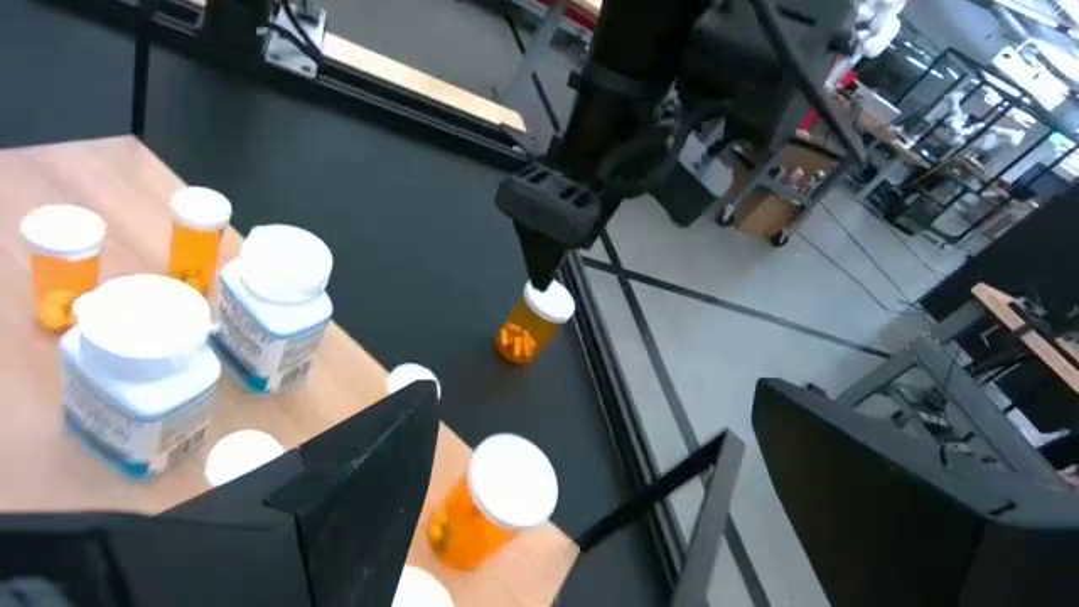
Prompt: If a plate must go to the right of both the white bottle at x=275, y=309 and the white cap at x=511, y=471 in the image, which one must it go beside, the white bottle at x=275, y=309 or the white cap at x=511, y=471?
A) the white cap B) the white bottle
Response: A)

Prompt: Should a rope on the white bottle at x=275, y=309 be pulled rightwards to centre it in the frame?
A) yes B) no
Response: A)

